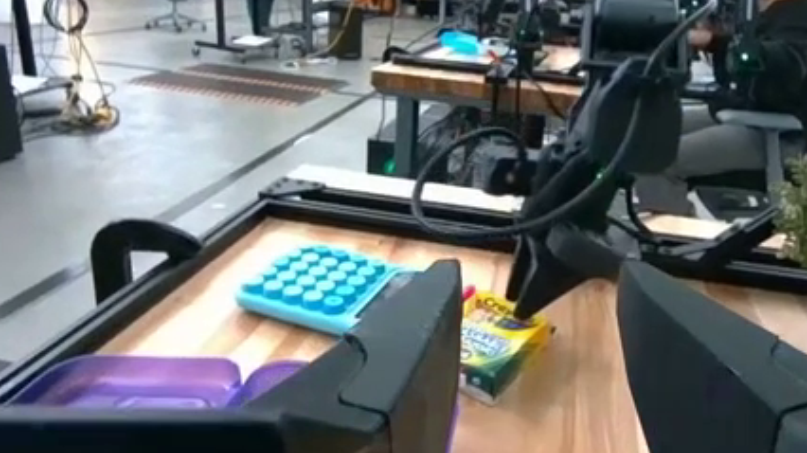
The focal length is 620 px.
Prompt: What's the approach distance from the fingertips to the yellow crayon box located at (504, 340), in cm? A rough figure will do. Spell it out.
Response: thirty-two centimetres

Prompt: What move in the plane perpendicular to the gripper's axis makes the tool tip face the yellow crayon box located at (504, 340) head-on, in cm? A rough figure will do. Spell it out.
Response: left by zero centimetres and down by twenty-three centimetres

